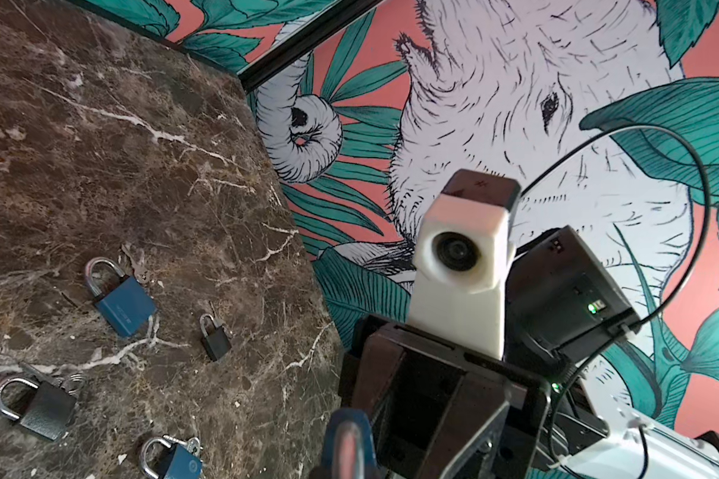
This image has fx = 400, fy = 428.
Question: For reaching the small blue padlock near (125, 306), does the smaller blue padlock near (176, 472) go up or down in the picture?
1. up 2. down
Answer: 1. up

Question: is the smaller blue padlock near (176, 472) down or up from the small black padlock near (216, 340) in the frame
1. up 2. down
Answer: 2. down

